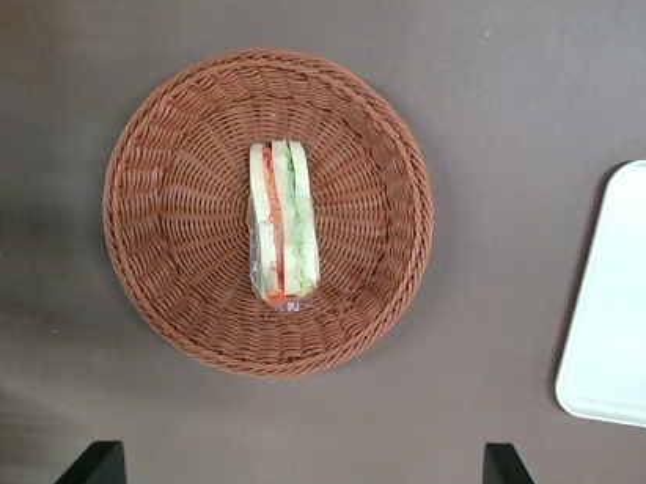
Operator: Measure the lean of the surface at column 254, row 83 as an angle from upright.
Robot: 30°.
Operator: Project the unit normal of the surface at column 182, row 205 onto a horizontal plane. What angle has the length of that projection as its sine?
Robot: 2°.
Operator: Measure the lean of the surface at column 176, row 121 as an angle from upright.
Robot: 31°.
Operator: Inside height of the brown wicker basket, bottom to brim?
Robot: 4 cm.
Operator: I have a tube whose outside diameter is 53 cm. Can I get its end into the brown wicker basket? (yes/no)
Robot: No.
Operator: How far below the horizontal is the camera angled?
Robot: 78°.
